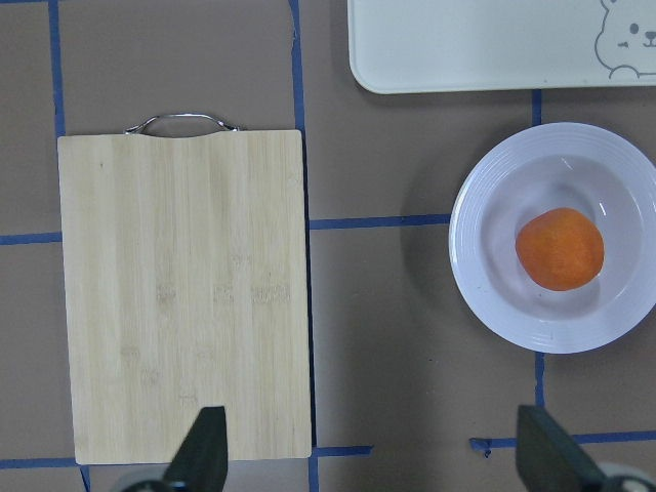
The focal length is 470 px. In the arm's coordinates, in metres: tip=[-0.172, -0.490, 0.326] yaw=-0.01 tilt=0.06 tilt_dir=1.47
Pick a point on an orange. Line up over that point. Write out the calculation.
Orange: at (559, 246)
Spot straight below the gripper: (341, 288)
Error right in the image ≈ 0.193 m
Error up in the image ≈ 0.043 m
Image right, in the arm's axes = (cos(yaw), sin(yaw)) = (cos(-0.01), sin(-0.01)) = (1.000, -0.010)
Image up, in the arm's axes = (-sin(yaw), cos(yaw)) = (0.010, 1.000)
Move = error right · image right + error up · image up = 0.193 · (1.000, -0.010) + 0.043 · (0.010, 1.000) = (0.193, 0.041) m
New position = tip + move = (-0.172, -0.490) + (0.193, 0.041) = (0.021, -0.449) m
Distance to move = √(0.193² + 0.041²) = 0.197 m
Lined up to begin with (within 0.02 m)? 0.197 ≥ 0.02, so no
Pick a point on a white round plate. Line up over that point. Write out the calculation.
White round plate: at (579, 166)
Spot straight below the gripper: (341, 288)
Error right in the image ≈ 0.234 m
Error up in the image ≈ 0.119 m
Image right, in the arm's axes = (cos(yaw), sin(yaw)) = (cos(-0.01), sin(-0.01)) = (1.000, -0.010)
Image up, in the arm's axes = (-sin(yaw), cos(yaw)) = (0.010, 1.000)
Move = error right · image right + error up · image up = 0.234 · (1.000, -0.010) + 0.119 · (0.010, 1.000) = (0.235, 0.117) m
New position = tip + move = (-0.172, -0.490) + (0.235, 0.117) = (0.063, -0.373) m
Distance to move = √(0.235² + 0.117²) = 0.263 m
Lined up to begin with (within 0.02 m)? 0.263 ≥ 0.02, so no
